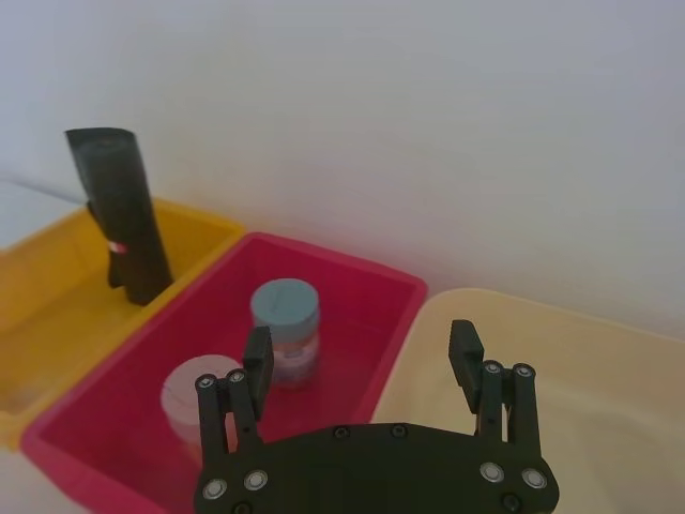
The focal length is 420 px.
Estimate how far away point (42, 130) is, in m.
0.522
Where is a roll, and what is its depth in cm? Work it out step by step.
Location: (119, 214)
Endpoints: (95, 221), (152, 204)
Span in the image = √((152 - 95)² + (221 - 204)²) = 59 px
True span ≈ 4.7 cm
Distance = focal length × true span / span in the image = 420 × 4.7 / 59 = 33.5 cm
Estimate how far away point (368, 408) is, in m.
0.254
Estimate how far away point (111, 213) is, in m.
0.345
